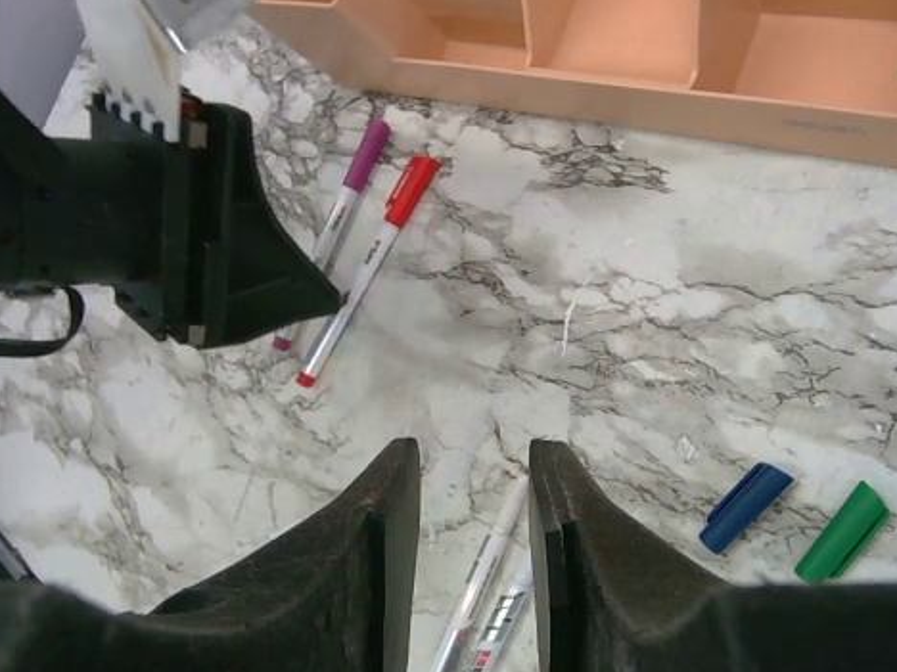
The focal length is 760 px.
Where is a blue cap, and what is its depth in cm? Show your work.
Location: (759, 489)
Endpoints: (704, 544), (778, 469)
Span in pixels = sqrt((778 - 704)^2 + (544 - 469)^2) = 105 px
Real span: about 4.0 cm
Distance = focal length * real span / span in pixels = 760 * 4.0 / 105 = 29.0 cm
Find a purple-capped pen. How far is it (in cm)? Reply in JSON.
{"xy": [376, 136], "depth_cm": 42.2}
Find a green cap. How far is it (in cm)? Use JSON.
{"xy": [861, 517], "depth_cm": 26.5}
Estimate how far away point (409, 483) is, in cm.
12.8
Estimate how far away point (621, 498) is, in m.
0.320
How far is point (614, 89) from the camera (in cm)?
32.0
